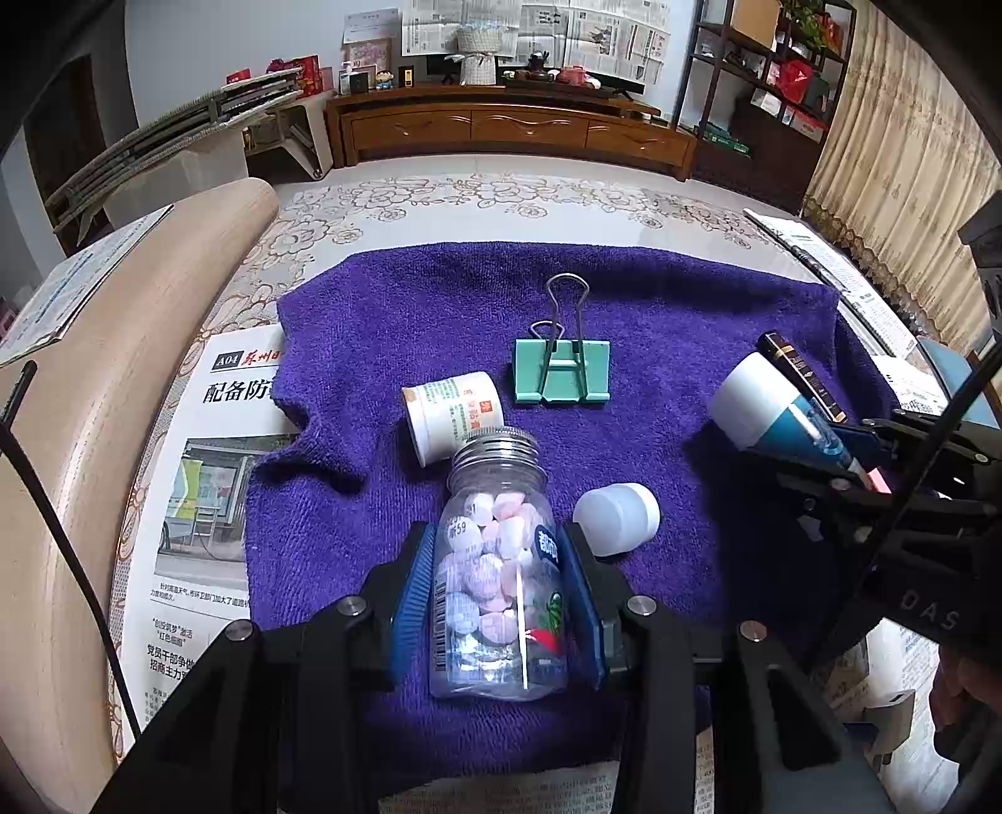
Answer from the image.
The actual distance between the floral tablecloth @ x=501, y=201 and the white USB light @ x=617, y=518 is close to 290 millimetres.
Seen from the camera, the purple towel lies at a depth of 203 millimetres.
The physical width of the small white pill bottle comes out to 31 millimetres.
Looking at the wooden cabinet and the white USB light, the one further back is the wooden cabinet.
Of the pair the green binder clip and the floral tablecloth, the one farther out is the floral tablecloth.
